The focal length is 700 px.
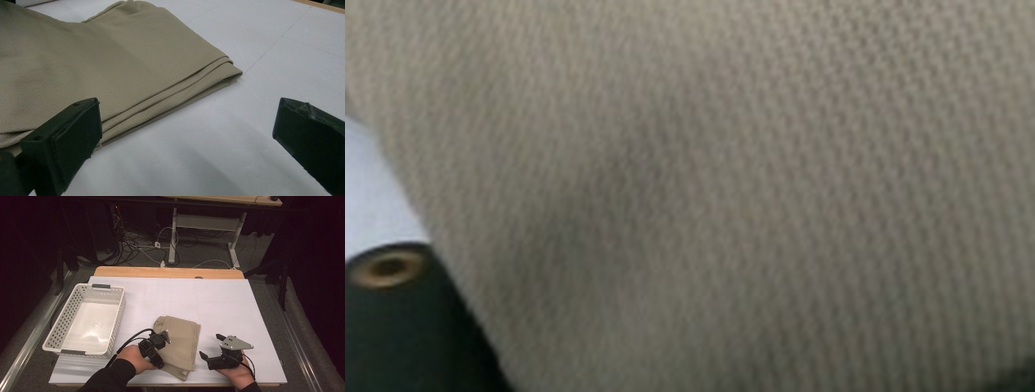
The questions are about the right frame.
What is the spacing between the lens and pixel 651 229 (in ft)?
0.247

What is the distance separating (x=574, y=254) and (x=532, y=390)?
1.6 cm

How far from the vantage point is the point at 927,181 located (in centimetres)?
7.0

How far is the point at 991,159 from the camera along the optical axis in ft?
0.229

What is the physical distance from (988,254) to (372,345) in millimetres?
64

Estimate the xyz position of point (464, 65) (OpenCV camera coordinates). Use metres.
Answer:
(-0.025, -0.014, 0.078)

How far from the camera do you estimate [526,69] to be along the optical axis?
78mm

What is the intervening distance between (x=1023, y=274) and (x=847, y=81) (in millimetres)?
27

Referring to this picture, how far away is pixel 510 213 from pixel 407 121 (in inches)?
0.60

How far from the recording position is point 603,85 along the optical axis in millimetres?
77

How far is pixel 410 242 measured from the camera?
0.279ft

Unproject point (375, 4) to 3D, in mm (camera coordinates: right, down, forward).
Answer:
(-35, -21, 78)

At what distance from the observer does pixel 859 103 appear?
0.072 metres

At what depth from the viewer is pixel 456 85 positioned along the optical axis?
7.8cm

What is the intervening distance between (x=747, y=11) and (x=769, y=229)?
0.024m

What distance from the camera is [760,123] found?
0.243ft

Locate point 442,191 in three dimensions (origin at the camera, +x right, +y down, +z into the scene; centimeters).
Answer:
(-2.8, -0.1, 7.9)
